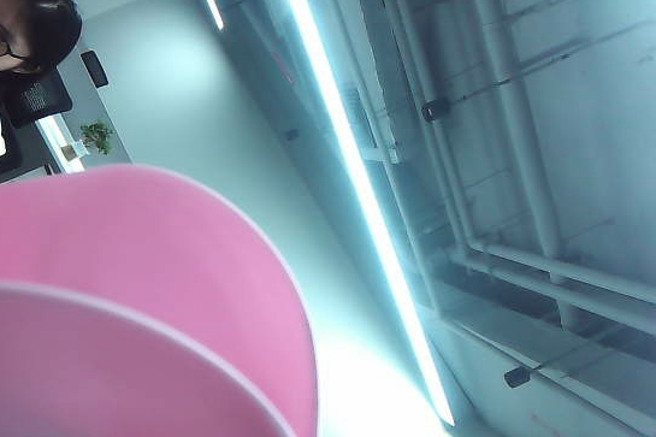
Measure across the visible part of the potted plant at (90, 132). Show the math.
True size ≈ 18.6 cm
Endpoints: (80, 127), (109, 141)
Size in pixels = √((109 − 80)² + (141 − 127)²) = 32 px
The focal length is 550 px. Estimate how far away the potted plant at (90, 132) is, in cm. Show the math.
Distance = focal length × true size / size in pixels = 550 × 18.6 / 32 = 319.7 cm
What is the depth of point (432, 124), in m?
3.327
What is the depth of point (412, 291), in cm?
416.3
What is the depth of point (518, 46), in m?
2.642
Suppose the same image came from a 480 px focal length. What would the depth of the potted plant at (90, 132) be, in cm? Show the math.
Distance = focal length × true size / size in pixels = 480 × 18.6 / 32 = 279.0 cm
